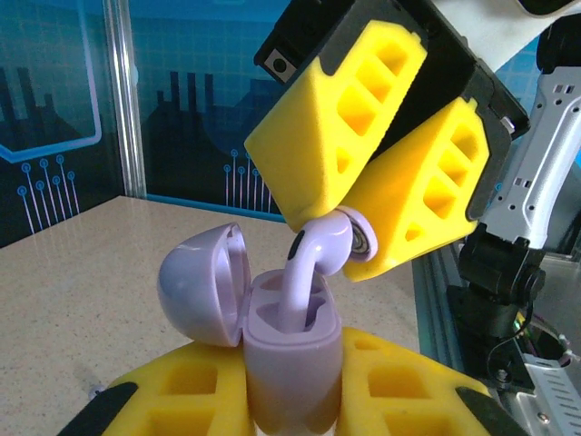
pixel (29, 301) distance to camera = 48.8 cm
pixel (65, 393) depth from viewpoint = 35.7 cm
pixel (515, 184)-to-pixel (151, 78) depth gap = 41.6 cm
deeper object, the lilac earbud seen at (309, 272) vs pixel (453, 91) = pixel (453, 91)
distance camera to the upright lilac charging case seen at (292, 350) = 6.1 cm
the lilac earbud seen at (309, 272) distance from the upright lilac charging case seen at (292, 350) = 1.6 cm
